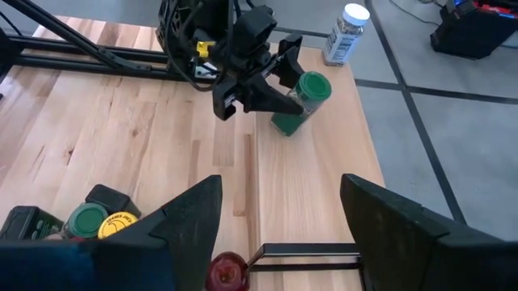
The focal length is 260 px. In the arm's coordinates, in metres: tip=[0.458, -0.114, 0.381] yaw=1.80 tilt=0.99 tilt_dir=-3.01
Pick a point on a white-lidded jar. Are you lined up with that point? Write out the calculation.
White-lidded jar: pixel (348, 29)
Spot straight below the gripper: below the image
Gap right in the image ≈ 0.171 m
Gap up in the image ≈ 0.388 m
Image right, in the arm's axes = (cos(yaw), sin(yaw)) = (cos(1.80), sin(1.80)) = (-0.227, 0.974)
Image up, in the arm's axes = (-sin(yaw), cos(yaw)) = (-0.974, -0.227)
Move = gap right × image right + gap up × image up = 0.171 × (-0.227, 0.974) + 0.388 × (-0.974, -0.227) = (-0.417, 0.078) m
Target = tip + move = (0.458, -0.114) + (-0.417, 0.078) = (0.041, -0.036) m
Length of the move = √((-0.417)² + 0.078²) = 0.424 m
Lined up (within 0.02 m)? 0.424 ≥ 0.02, so no
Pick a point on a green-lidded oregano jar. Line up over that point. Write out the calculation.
Green-lidded oregano jar: pixel (310, 93)
Spot straight below the gripper: below the image
Gap right in the image ≈ 0.077 m
Gap up in the image ≈ 0.202 m
Image right, in the arm's axes = (cos(yaw), sin(yaw)) = (cos(1.80), sin(1.80)) = (-0.227, 0.974)
Image up, in the arm's axes = (-sin(yaw), cos(yaw)) = (-0.974, -0.227)
Move = gap right × image right + gap up × image up = 0.077 × (-0.227, 0.974) + 0.202 × (-0.974, -0.227) = (-0.214, 0.029) m
Target = tip + move = (0.458, -0.114) + (-0.214, 0.029) = (0.244, -0.085) m
Length of the move = √((-0.214)² + 0.029²) = 0.216 m
Lined up to begin with (within 0.02 m)? 0.216 ≥ 0.02, so no
